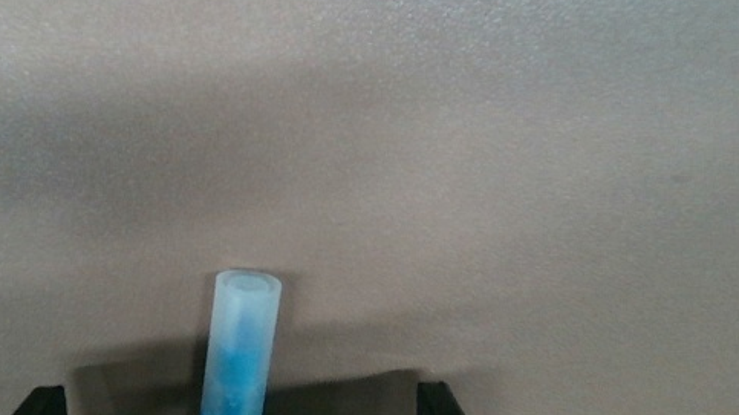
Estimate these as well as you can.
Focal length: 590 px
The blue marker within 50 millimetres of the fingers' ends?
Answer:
Yes
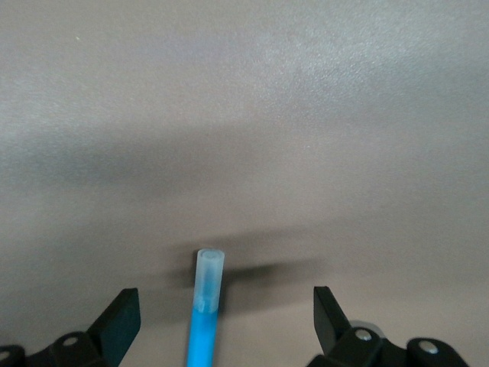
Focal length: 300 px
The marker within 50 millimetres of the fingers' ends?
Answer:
Yes
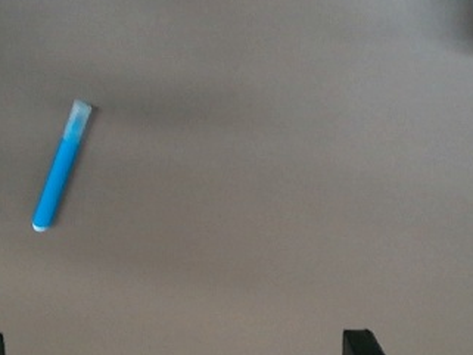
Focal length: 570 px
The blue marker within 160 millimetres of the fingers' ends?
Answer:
No
